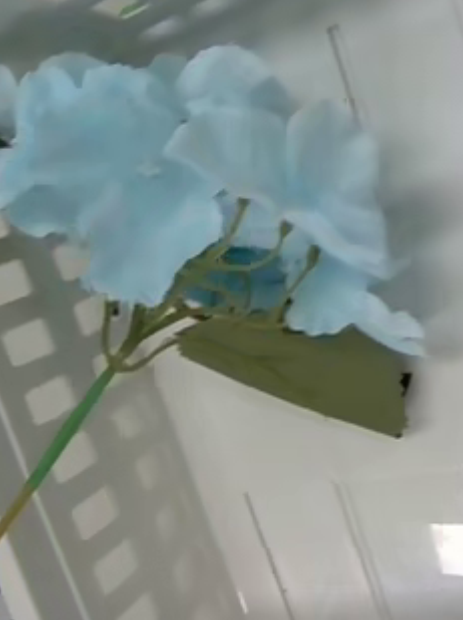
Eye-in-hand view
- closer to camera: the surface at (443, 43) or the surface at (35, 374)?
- the surface at (443, 43)
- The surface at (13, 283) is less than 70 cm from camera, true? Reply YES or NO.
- YES
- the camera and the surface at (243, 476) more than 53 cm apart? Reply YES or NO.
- NO
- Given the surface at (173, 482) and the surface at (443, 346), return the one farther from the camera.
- the surface at (173, 482)
